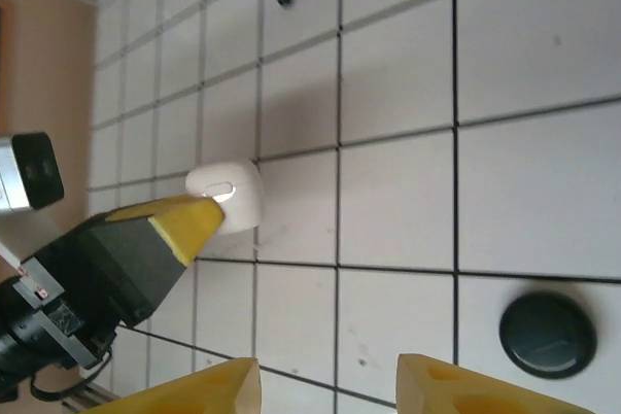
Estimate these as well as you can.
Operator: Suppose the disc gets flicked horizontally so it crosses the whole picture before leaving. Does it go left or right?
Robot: left
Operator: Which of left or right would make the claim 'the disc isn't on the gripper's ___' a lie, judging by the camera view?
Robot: right
